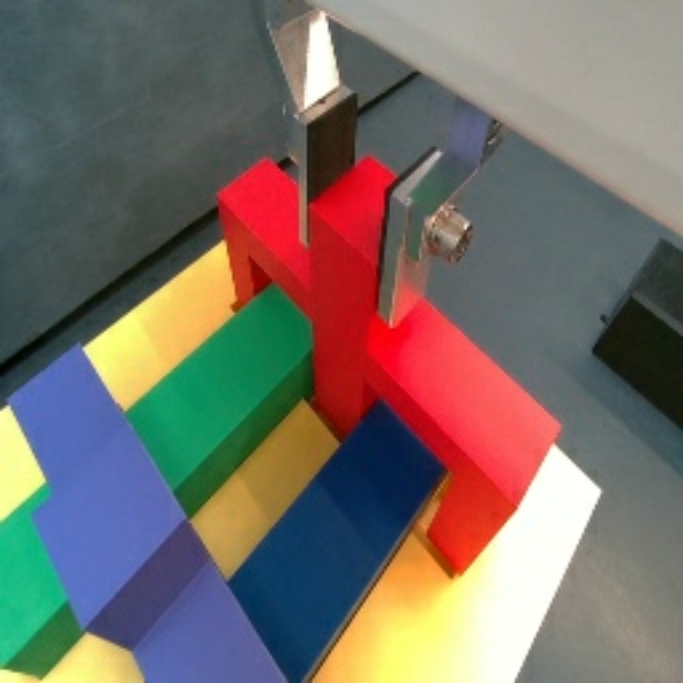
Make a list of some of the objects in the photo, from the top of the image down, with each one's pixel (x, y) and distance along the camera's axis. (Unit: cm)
- yellow board: [174, 321], 23.5 cm
- black box: [641, 342], 28.1 cm
- dark blue block: [65, 412], 16.1 cm
- green block: [204, 420], 18.0 cm
- yellow board: [270, 478], 19.9 cm
- purple block: [121, 545], 10.7 cm
- dark blue block: [316, 566], 15.4 cm
- green block: [38, 622], 14.3 cm
- yellow board: [481, 625], 17.5 cm
- purple block: [206, 636], 12.9 cm

